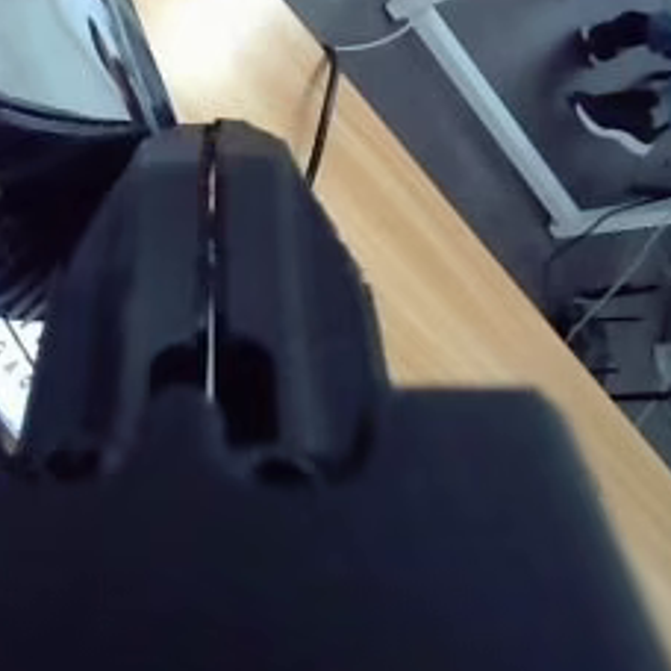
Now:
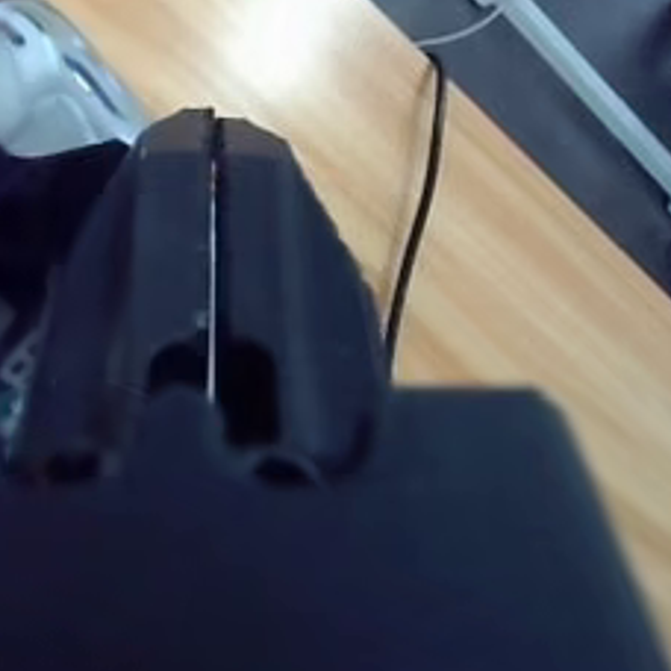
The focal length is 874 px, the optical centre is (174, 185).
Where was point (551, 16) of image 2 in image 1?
[458, 36]
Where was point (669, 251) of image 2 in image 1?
[545, 268]
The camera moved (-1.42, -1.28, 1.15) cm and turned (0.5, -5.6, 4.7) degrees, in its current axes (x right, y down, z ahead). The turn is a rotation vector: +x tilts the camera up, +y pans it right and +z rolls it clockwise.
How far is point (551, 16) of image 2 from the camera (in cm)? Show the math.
Match in image 1: (458, 36)
Lens distortion: small
Corrected for the turn = (458, 36) rotated by (-0.5, 5.6, -4.7) degrees = (542, 11)
Shift in x = 542 - 551 = -9 px, too small to triangulate
Estimated depth ≈ 197.5 cm
